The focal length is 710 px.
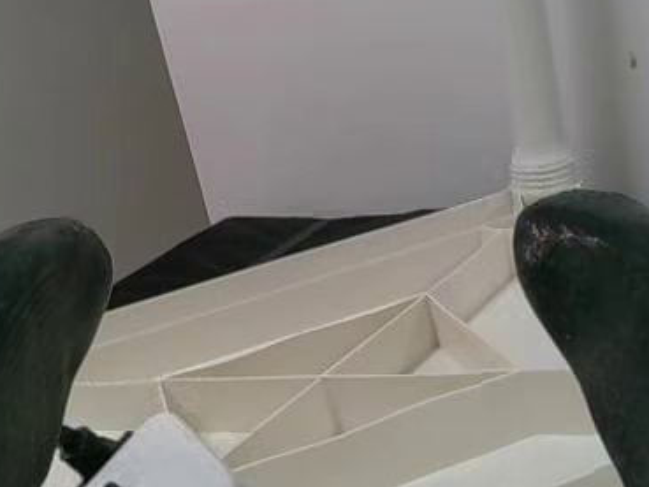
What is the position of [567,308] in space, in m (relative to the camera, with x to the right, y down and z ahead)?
(0.030, 0.008, 0.094)

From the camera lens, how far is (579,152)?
1.979 ft

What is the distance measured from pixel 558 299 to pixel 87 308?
6.2 cm

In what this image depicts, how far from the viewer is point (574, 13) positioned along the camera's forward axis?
1.883ft

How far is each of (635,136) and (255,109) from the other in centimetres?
40.5

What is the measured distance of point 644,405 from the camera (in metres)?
0.079

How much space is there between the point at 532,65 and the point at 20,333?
524mm

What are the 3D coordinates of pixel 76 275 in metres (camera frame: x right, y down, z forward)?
(-0.031, 0.004, 0.088)

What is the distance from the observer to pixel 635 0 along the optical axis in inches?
21.56

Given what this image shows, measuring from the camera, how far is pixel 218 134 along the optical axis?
0.848 metres

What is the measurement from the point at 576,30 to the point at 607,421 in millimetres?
552

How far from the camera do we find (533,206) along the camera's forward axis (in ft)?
0.331

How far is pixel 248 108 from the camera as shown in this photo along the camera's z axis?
815 millimetres

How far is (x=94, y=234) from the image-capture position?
0.099 m

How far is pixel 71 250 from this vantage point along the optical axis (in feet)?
0.284

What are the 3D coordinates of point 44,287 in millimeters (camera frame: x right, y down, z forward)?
(-31, 5, 77)
